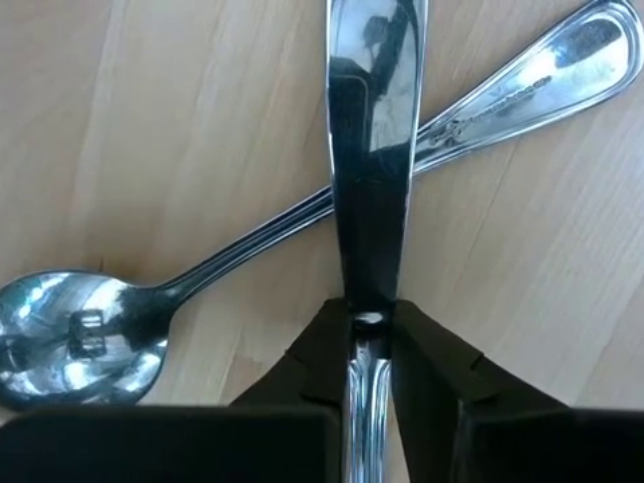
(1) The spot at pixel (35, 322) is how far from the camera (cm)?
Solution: Around 10.1 cm.
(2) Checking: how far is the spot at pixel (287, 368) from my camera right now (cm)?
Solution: Around 6.9 cm.
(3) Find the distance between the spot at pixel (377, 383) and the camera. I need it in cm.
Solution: Around 10.6 cm.
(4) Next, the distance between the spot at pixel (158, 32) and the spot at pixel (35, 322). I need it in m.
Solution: Around 0.073 m.
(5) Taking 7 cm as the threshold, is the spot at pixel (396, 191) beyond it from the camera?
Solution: Yep.
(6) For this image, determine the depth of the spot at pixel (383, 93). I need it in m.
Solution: Around 0.090 m.
